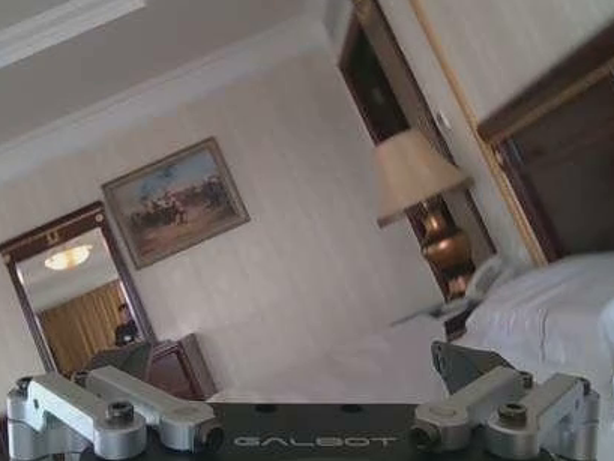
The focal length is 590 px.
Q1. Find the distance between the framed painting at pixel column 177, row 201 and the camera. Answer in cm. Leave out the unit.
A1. 372.5

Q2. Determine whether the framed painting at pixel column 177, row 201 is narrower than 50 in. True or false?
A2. true

